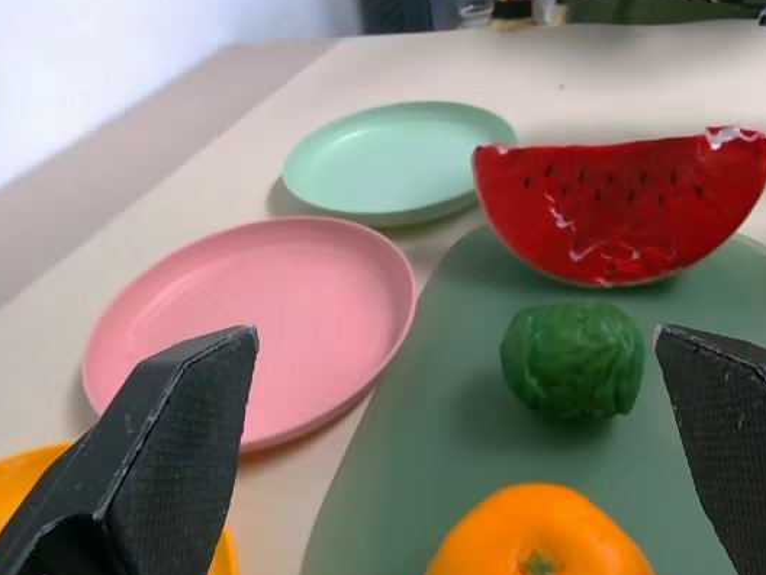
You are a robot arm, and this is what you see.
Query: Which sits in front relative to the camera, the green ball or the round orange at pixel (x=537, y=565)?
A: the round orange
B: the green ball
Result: A
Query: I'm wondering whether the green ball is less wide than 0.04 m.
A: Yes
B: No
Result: B
